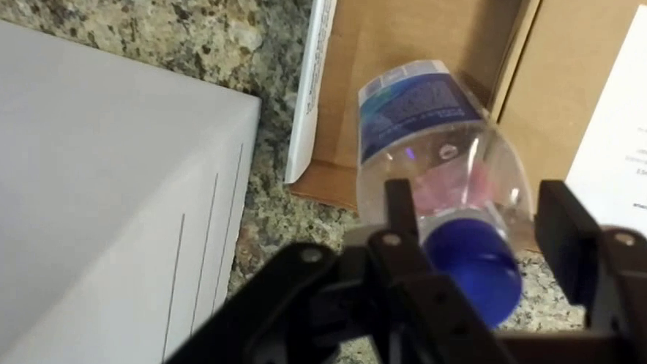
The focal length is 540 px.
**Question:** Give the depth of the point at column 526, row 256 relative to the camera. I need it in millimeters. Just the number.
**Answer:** 357

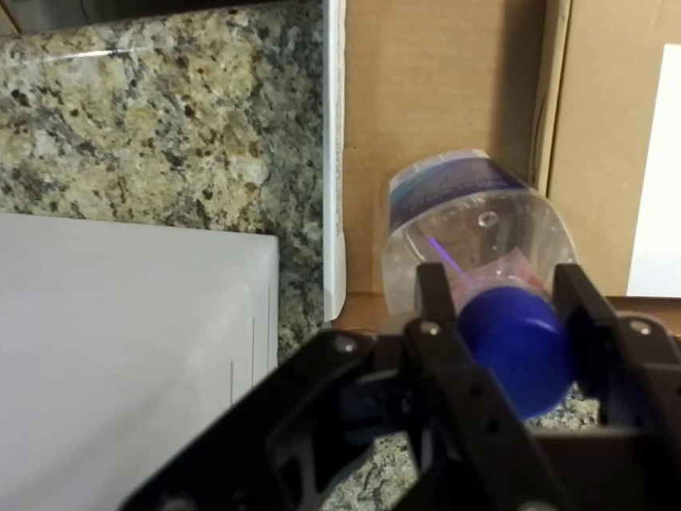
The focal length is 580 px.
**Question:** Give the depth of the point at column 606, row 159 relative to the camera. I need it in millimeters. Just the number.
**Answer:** 274

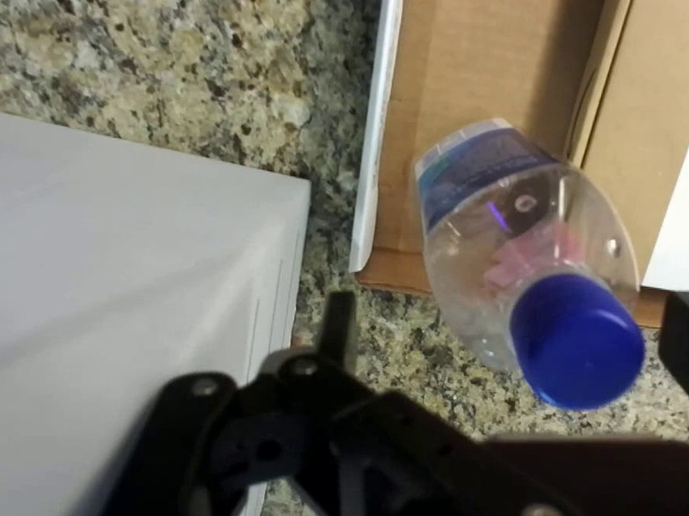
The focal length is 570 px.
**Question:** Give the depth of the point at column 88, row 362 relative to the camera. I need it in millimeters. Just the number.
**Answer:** 120

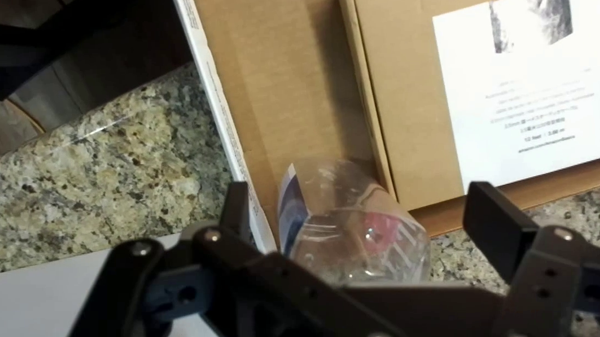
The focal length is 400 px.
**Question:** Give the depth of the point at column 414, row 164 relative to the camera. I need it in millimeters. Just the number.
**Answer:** 285

